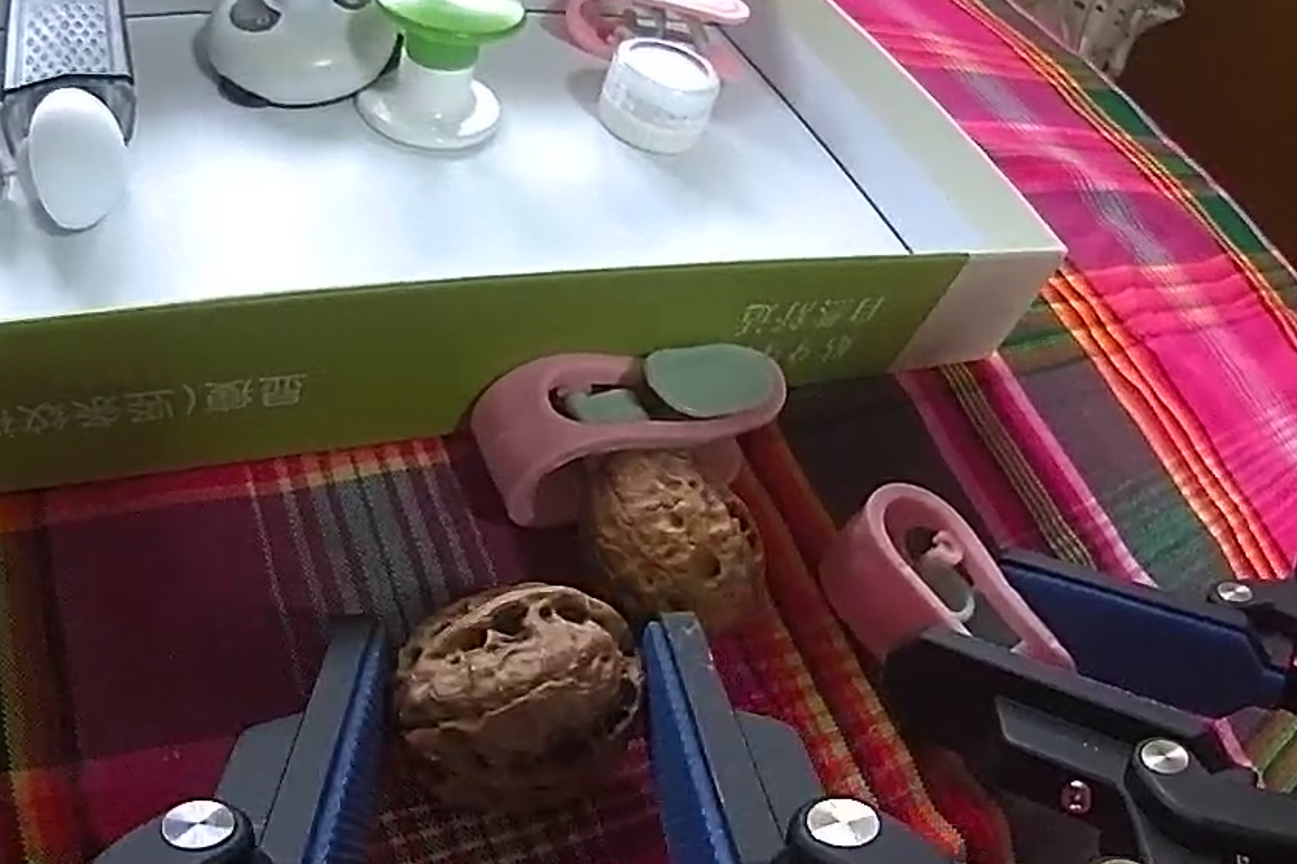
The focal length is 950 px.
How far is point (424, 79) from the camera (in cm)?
20.0
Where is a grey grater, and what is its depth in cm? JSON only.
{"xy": [68, 31], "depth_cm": 16.7}
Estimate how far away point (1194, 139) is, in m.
0.85
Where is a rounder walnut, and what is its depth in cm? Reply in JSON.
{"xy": [517, 704], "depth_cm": 10.2}
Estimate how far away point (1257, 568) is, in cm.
18.5
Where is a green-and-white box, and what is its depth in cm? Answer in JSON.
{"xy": [362, 371], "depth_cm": 13.4}
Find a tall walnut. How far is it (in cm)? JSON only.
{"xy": [671, 549], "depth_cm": 12.0}
